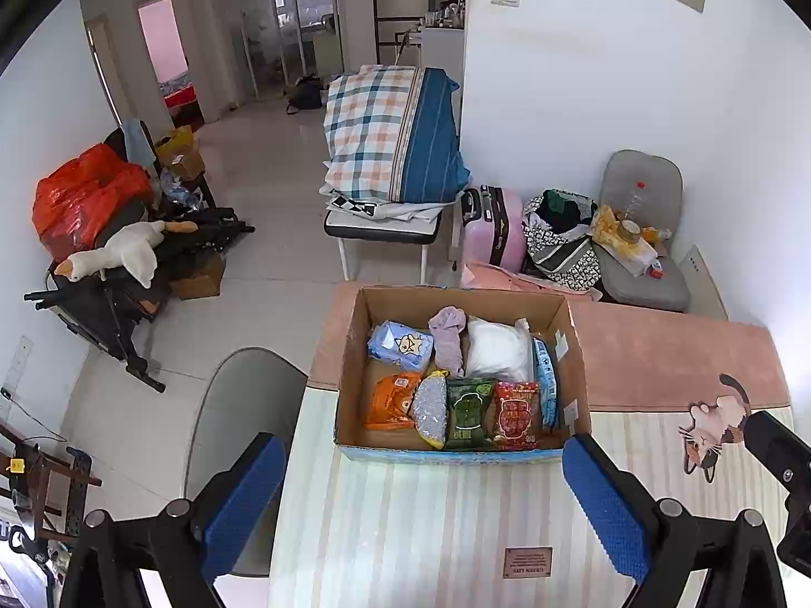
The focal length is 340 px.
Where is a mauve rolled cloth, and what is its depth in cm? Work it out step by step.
Position in the image: (448, 333)
Opposite edges: (445, 370), (447, 307)
Apparent size = √((447 - 445)² + (370 - 307)²) = 63 px
True size ≈ 10.2 cm
Depth = focal length × true size / apparent size = 340 × 10.2 / 63 = 55.0 cm
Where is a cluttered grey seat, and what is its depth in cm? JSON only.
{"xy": [639, 287], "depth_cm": 107.0}
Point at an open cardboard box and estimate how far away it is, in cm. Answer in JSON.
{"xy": [577, 380], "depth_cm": 47.0}
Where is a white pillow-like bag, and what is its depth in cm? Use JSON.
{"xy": [498, 349], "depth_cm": 53.1}
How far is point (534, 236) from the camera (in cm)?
115.3
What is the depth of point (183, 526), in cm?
5.8
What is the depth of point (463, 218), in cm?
118.7
